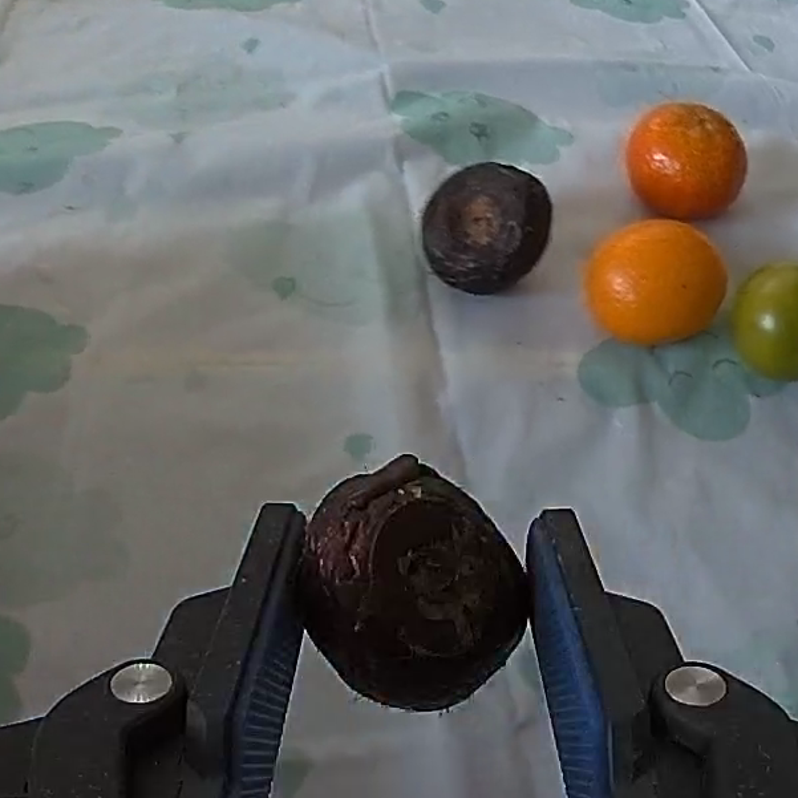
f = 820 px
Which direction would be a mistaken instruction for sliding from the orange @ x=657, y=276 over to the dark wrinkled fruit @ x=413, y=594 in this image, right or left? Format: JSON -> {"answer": "right"}
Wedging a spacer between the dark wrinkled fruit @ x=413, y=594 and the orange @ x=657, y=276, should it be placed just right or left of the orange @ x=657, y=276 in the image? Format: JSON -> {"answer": "left"}
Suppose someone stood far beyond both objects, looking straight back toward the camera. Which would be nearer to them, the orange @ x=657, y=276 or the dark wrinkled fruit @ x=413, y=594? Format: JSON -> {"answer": "the orange"}
